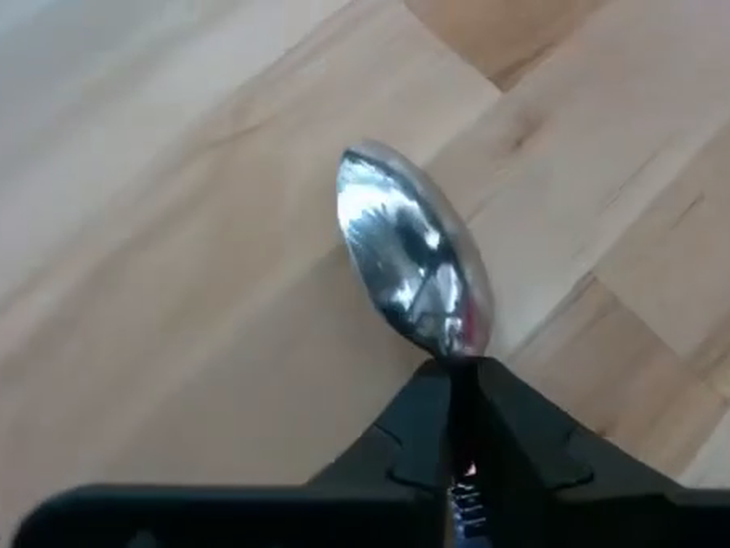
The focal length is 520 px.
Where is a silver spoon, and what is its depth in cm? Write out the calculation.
Location: (414, 275)
Endpoints: (361, 143), (464, 356)
Apparent size = √((464 - 361)² + (356 - 143)²) = 237 px
Actual size ≈ 4.5 cm
Distance from the camera = focal length · actual size / apparent size = 520 · 4.5 / 237 = 9.9 cm
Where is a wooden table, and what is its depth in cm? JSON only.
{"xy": [139, 192], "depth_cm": 10.1}
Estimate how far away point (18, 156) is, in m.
0.100
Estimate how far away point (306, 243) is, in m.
0.101
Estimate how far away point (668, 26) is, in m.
0.116
